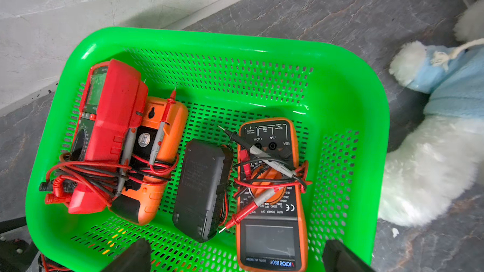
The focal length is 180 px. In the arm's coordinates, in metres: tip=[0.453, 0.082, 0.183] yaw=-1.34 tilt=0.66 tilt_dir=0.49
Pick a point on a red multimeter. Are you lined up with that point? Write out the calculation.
Red multimeter: pixel (114, 96)
Going straight down, the gripper lands at: (262, 208)
Gap right in the picture ≈ -0.165 m
Gap up in the picture ≈ 0.117 m
Picture right, in the arm's axes = (cos(yaw), sin(yaw)) = (cos(-1.34), sin(-1.34)) = (0.229, -0.973)
Picture up, in the arm's axes = (-sin(yaw), cos(yaw)) = (0.973, 0.229)
Move = gap right × picture right + gap up × picture up = -0.165 × (0.229, -0.973) + 0.117 × (0.973, 0.229) = (0.076, 0.187) m
Target = tip + move = (0.453, 0.082) + (0.076, 0.187) = (0.529, 0.269) m
Distance to move = √(0.076² + 0.187²) = 0.202 m
Lined up (within 0.02 m)? 0.202 ≥ 0.02, so no
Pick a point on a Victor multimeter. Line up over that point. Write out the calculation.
Victor multimeter: pixel (270, 232)
Going straight down, the gripper lands at: (262, 208)
Gap right in the picture ≈ 0.009 m
Gap up in the picture ≈ -0.024 m
Picture right, in the arm's axes = (cos(yaw), sin(yaw)) = (cos(-1.34), sin(-1.34)) = (0.229, -0.973)
Picture up, in the arm's axes = (-sin(yaw), cos(yaw)) = (0.973, 0.229)
Move = gap right × picture right + gap up × picture up = 0.009 × (0.229, -0.973) + (-0.024) × (0.973, 0.229) = (-0.021, -0.014) m
Target = tip + move = (0.453, 0.082) + (-0.021, -0.014) = (0.432, 0.068) m
Distance to move = √((-0.021)² + (-0.014)²) = 0.025 m
Lined up before moving (within 0.02 m)? 0.025 ≥ 0.02, so no
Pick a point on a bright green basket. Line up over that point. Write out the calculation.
Bright green basket: pixel (243, 78)
Going straight down, the gripper lands at: (262, 208)
Gap right in the picture ≈ -0.022 m
Gap up in the picture ≈ 0.150 m
Picture right, in the arm's axes = (cos(yaw), sin(yaw)) = (cos(-1.34), sin(-1.34)) = (0.229, -0.973)
Picture up, in the arm's axes = (-sin(yaw), cos(yaw)) = (0.973, 0.229)
Move = gap right × picture right + gap up × picture up = -0.022 × (0.229, -0.973) + 0.150 × (0.973, 0.229) = (0.141, 0.056) m
Target = tip + move = (0.453, 0.082) + (0.141, 0.056) = (0.594, 0.138) m
Distance to move = √(0.141² + 0.056²) = 0.152 m
Lined up before moving (within 0.02 m)? 0.152 ≥ 0.02, so no
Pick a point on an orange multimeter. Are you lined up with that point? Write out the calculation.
Orange multimeter: pixel (135, 205)
Going straight down, the gripper lands at: (262, 208)
Gap right in the picture ≈ -0.167 m
Gap up in the picture ≈ -0.003 m
Picture right, in the arm's axes = (cos(yaw), sin(yaw)) = (cos(-1.34), sin(-1.34)) = (0.229, -0.973)
Picture up, in the arm's axes = (-sin(yaw), cos(yaw)) = (0.973, 0.229)
Move = gap right × picture right + gap up × picture up = -0.167 × (0.229, -0.973) + (-0.003) × (0.973, 0.229) = (-0.041, 0.162) m
Target = tip + move = (0.453, 0.082) + (-0.041, 0.162) = (0.412, 0.244) m
Distance to move = √((-0.041)² + 0.162²) = 0.167 m
Lined up (within 0.02 m)? 0.167 ≥ 0.02, so no
